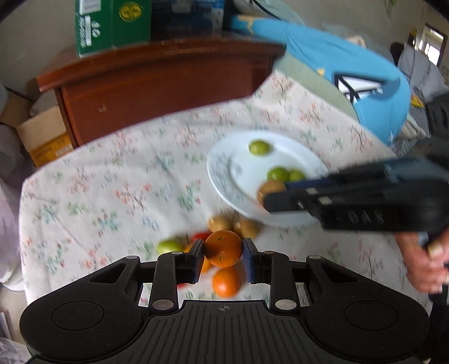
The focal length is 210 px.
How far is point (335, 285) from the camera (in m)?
0.068
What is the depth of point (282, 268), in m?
0.089
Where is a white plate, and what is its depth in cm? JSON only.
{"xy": [237, 173], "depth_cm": 31.9}
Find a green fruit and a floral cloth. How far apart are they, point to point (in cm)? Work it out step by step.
Green fruit: pixel (278, 173), depth: about 29.5 cm
Floral cloth: pixel (137, 187), depth: about 28.3 cm
Gap in the image plane: about 20.3 cm
Depth gap = 29.5 - 28.3 = 1.2 cm
Straight-line distance = sqrt(gap in the image plane^2 + depth gap^2) = sqrt(20.3^2 + 1.2^2) = 20.3 cm
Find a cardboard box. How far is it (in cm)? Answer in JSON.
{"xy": [105, 33], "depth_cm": 19.6}
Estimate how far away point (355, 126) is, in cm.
33.5
